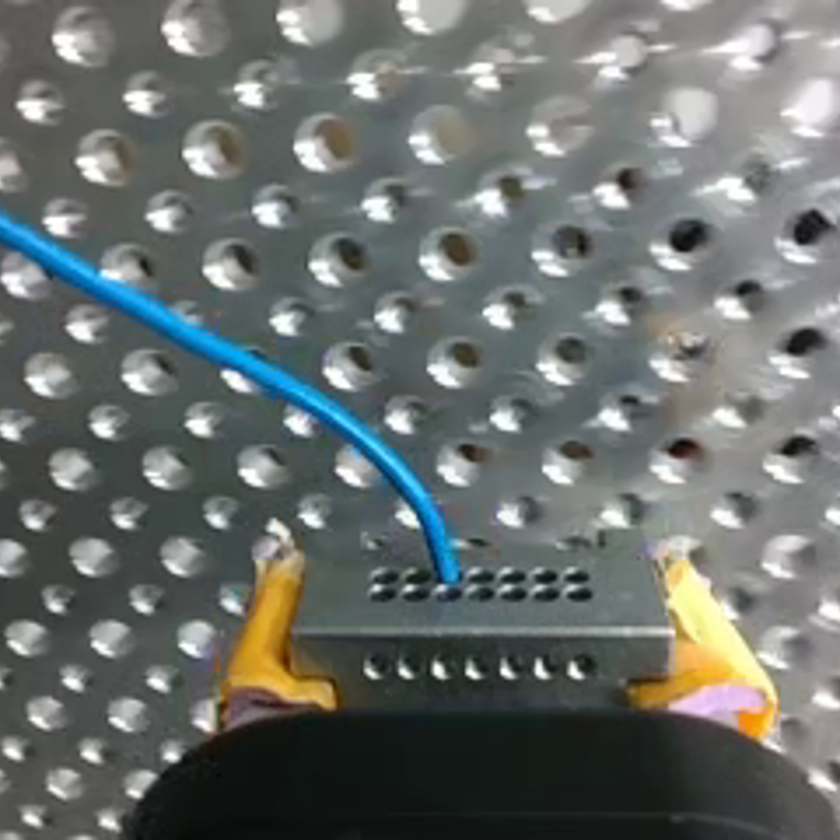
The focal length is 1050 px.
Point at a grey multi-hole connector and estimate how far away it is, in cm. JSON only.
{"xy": [533, 638], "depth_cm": 11.2}
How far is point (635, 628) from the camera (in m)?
0.112
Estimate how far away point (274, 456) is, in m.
0.208
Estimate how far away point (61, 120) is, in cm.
18.6
